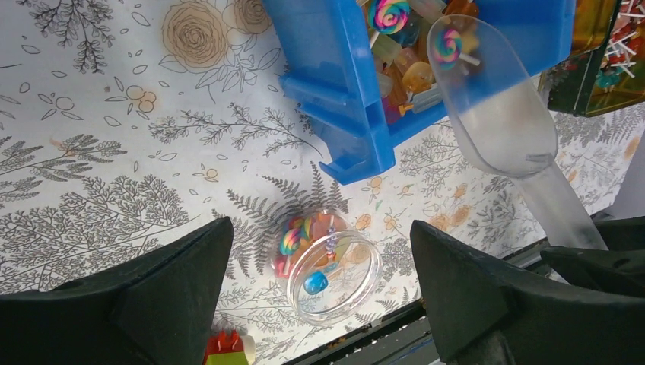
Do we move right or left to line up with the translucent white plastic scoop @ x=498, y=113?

Right.

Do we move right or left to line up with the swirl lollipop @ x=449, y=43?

Right.

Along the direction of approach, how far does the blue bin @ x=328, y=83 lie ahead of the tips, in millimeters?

Approximately 73 mm.

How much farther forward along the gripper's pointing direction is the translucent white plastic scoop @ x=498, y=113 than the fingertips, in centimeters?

Approximately 9.2 cm.

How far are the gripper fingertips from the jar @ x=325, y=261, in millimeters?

Approximately 138 mm.

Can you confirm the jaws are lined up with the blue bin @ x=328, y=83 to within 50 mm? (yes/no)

Yes.

